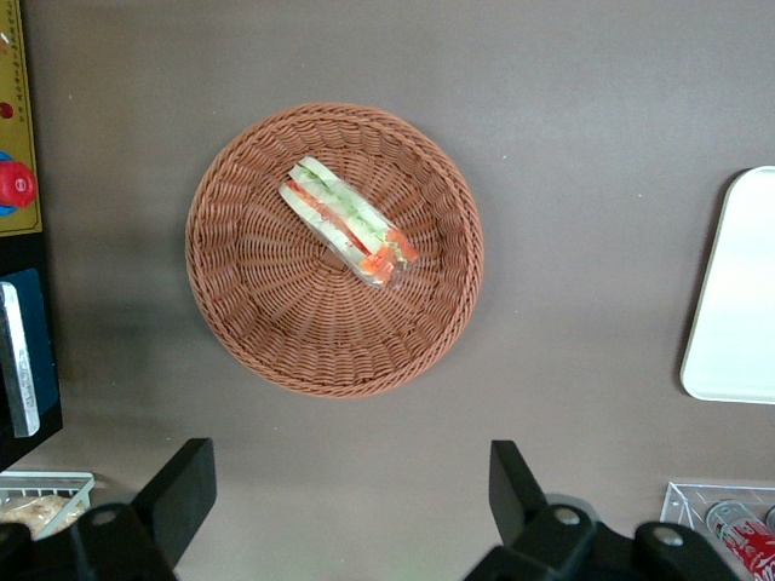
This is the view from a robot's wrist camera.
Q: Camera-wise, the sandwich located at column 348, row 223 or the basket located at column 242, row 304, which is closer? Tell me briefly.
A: I'd say the sandwich.
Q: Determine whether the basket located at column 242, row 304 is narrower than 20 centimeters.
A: No.
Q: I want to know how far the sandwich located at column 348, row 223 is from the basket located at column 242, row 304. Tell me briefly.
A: About 18.0 centimeters, straight-line.
